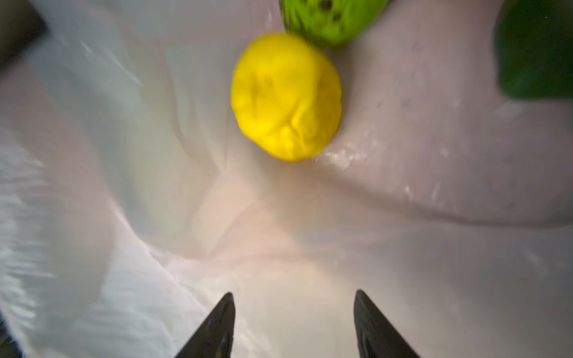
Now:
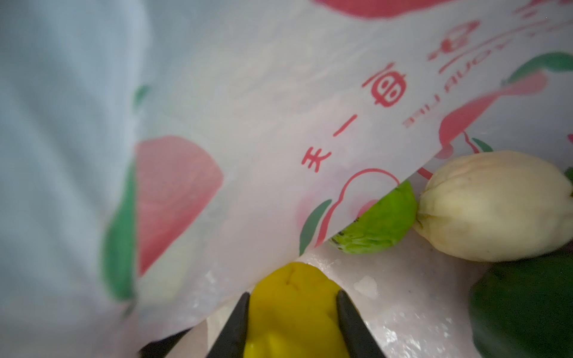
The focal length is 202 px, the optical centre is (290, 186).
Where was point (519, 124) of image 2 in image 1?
out of view
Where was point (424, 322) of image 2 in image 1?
[388, 134]
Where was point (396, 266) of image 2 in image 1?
[364, 77]
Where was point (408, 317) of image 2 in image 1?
[371, 133]
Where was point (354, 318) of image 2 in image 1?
on the gripper
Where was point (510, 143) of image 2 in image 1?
out of view
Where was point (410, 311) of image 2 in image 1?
[373, 126]
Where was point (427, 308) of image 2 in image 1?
[394, 118]
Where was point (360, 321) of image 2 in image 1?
on the gripper
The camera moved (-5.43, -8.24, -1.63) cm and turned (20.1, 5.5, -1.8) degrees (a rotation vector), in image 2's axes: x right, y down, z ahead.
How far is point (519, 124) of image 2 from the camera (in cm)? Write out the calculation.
In image 1: out of view, so can't triangulate
Depth: about 16.9 cm
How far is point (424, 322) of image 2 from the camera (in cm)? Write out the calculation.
In image 1: (388, 134)
Lens distortion: small, but non-square pixels can throw off triangulation
Depth: about 16.1 cm
